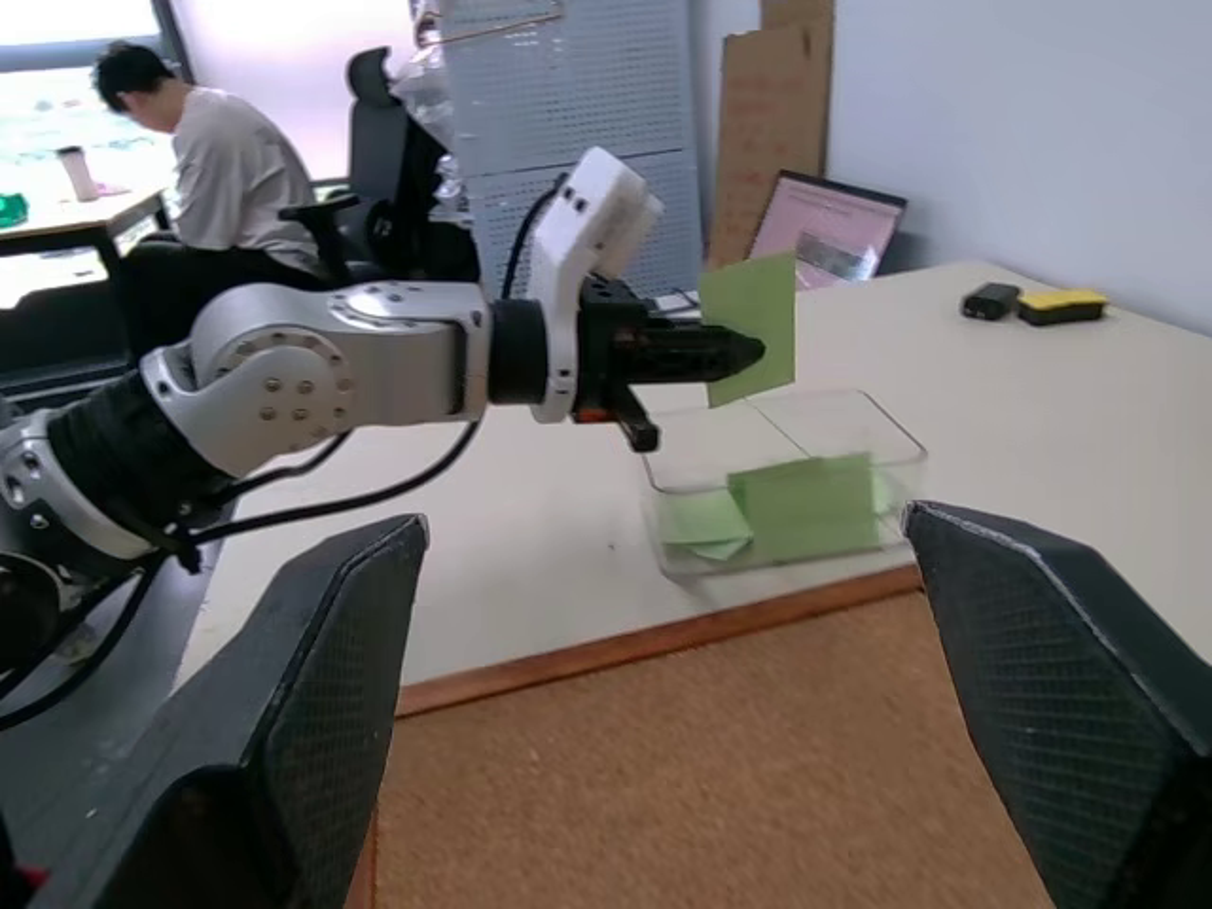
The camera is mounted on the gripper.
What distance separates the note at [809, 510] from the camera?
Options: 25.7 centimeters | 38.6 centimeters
38.6 centimeters
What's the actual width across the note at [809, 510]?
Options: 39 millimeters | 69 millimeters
69 millimeters
